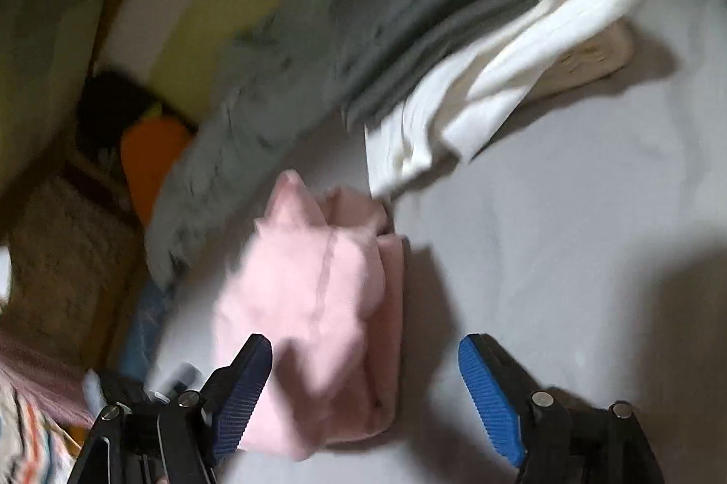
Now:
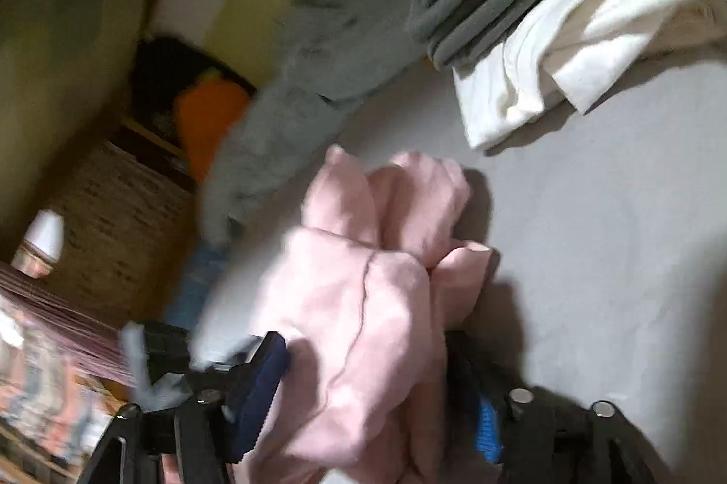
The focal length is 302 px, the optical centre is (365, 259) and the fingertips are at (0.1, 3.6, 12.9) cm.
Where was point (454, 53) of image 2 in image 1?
[364, 112]
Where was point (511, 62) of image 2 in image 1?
[407, 122]
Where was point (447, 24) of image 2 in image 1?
[358, 88]
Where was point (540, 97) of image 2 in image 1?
[429, 153]
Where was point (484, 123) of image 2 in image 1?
[384, 177]
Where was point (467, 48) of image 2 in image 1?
[373, 108]
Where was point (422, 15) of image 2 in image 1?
[337, 82]
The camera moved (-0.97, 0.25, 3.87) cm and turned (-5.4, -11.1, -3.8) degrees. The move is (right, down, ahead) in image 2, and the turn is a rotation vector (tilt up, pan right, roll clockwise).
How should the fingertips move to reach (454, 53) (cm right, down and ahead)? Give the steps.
In image 1: (364, 112)
Lens distortion: too large to triangulate
Depth by eye ≈ 13.2 cm
Right of the camera ≈ 4.9 cm
Down from the camera ≈ -11.4 cm
Offset = (right, down, depth) - fingertips = (4.9, -11.4, 13.2) - (0.1, 3.6, 12.9) = (4.8, -15.0, 0.3) cm
Between the fingers? no
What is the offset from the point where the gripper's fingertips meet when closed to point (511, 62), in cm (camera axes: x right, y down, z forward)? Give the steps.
In image 1: (407, 122)
Lens distortion: too large to triangulate
Depth by eye ≈ 11.1 cm
Right of the camera ≈ 7.2 cm
Down from the camera ≈ -9.6 cm
Offset = (right, down, depth) - fingertips = (7.2, -9.6, 11.1) - (0.1, 3.6, 12.9) = (7.1, -13.2, -1.8) cm
Between the fingers? no
